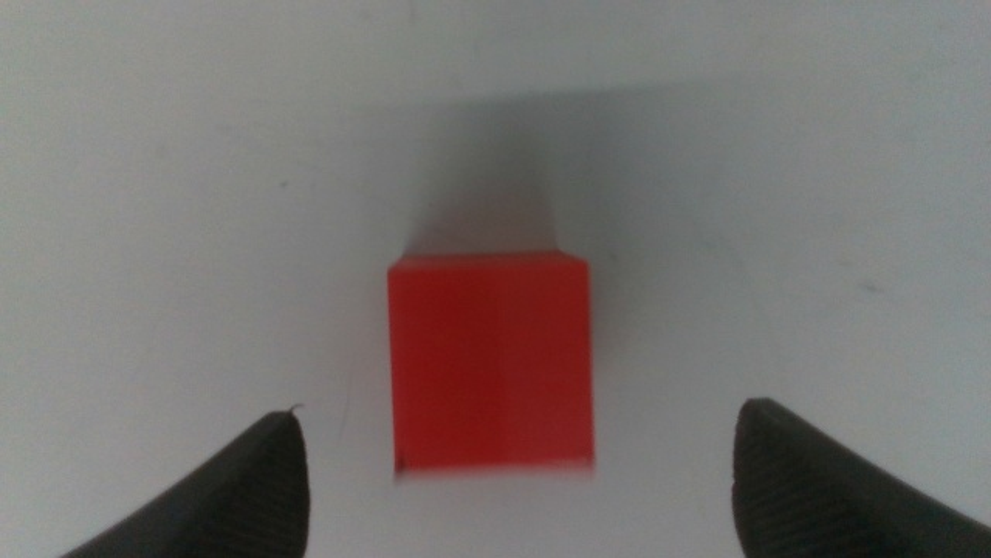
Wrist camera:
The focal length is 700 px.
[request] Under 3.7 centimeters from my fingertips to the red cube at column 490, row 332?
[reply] no
